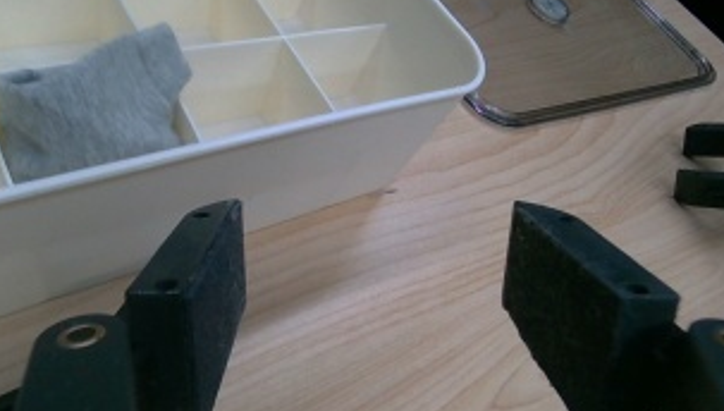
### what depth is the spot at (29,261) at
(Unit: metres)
around 0.139m

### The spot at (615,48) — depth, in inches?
around 17.3in

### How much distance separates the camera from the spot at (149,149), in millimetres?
around 164mm

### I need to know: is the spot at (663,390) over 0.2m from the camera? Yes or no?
no

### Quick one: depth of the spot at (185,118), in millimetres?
around 175mm

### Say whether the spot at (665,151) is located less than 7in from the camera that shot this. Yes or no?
no

